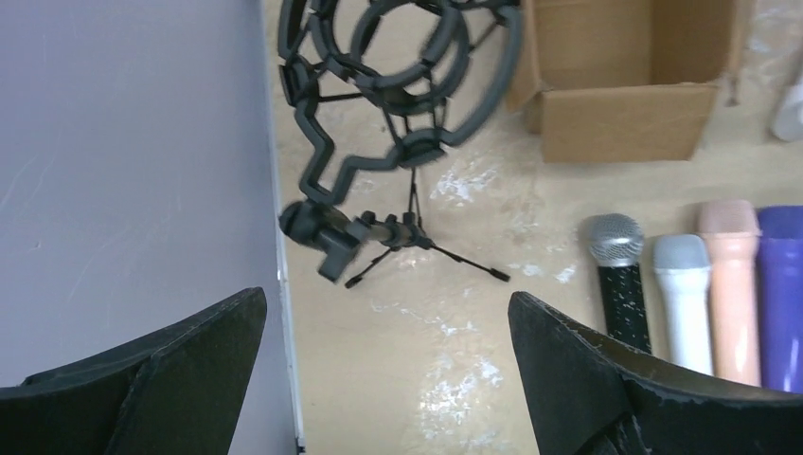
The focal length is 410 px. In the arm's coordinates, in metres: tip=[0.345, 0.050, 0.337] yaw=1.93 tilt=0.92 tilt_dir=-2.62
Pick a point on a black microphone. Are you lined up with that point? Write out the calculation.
Black microphone: pixel (617, 236)
Where the gripper would land if it went straight down: (456, 268)
Error right in the image ≈ 0.158 m
Error up in the image ≈ 0.035 m
Image right, in the arm's axes = (cos(yaw), sin(yaw)) = (cos(1.93), sin(1.93)) = (-0.352, 0.936)
Image up, in the arm's axes = (-sin(yaw), cos(yaw)) = (-0.936, -0.352)
Move = error right × image right + error up × image up = 0.158 × (-0.352, 0.936) + 0.035 × (-0.936, -0.352) = (-0.088, 0.136) m
Goal = tip + move = (0.345, 0.050) + (-0.088, 0.136) = (0.257, 0.186) m
Length of the move = √((-0.088)² + 0.136²) = 0.162 m
Lined up (within 0.02 m)? 0.162 ≥ 0.02, so no
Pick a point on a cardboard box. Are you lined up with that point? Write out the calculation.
Cardboard box: pixel (626, 61)
Where the gripper would land if it went straight down: (456, 268)
Error right in the image ≈ 0.182 m
Error up in the image ≈ 0.222 m
Image right, in the arm's axes = (cos(yaw), sin(yaw)) = (cos(1.93), sin(1.93)) = (-0.352, 0.936)
Image up, in the arm's axes = (-sin(yaw), cos(yaw)) = (-0.936, -0.352)
Move = error right × image right + error up × image up = 0.182 × (-0.352, 0.936) + 0.222 × (-0.936, -0.352) = (-0.272, 0.092) m
Goal = tip + move = (0.345, 0.050) + (-0.272, 0.092) = (0.073, 0.142) m
Length of the move = √((-0.272)² + 0.092²) = 0.287 m
Lined up (within 0.02 m)? 0.287 ≥ 0.02, so no
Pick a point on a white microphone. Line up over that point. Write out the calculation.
White microphone: pixel (681, 261)
Where the gripper would land if it went straight down: (456, 268)
Error right in the image ≈ 0.215 m
Error up in the image ≈ 0.011 m
Image right, in the arm's axes = (cos(yaw), sin(yaw)) = (cos(1.93), sin(1.93)) = (-0.352, 0.936)
Image up, in the arm's axes = (-sin(yaw), cos(yaw)) = (-0.936, -0.352)
Move = error right × image right + error up × image up = 0.215 × (-0.352, 0.936) + 0.011 × (-0.936, -0.352) = (-0.086, 0.197) m
Goal = tip + move = (0.345, 0.050) + (-0.086, 0.197) = (0.259, 0.247) m
Length of the move = √((-0.086)² + 0.197²) = 0.215 m
Lined up to begin with (within 0.02 m)? 0.215 ≥ 0.02, so no
